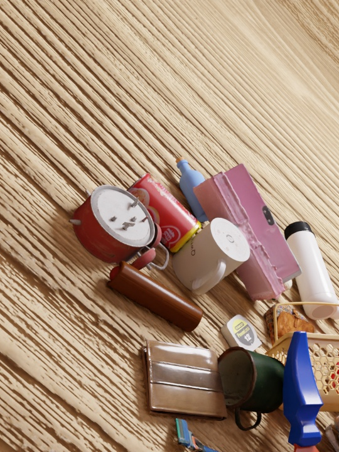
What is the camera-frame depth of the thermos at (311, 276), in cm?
120.4
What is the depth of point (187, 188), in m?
1.048
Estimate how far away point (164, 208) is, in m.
0.895
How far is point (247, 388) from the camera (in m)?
0.778
